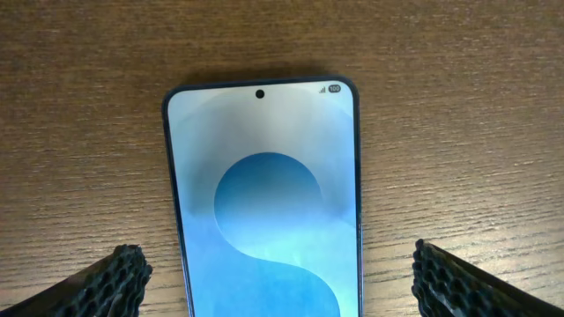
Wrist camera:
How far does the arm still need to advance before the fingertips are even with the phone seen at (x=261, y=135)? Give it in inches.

1.4 inches

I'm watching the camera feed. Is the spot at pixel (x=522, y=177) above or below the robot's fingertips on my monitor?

above

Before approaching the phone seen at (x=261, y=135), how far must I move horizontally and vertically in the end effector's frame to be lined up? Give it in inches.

left by 0.3 inches, then up by 1.2 inches

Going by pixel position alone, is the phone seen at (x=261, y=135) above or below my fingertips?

above

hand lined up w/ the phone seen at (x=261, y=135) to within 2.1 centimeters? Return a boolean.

false

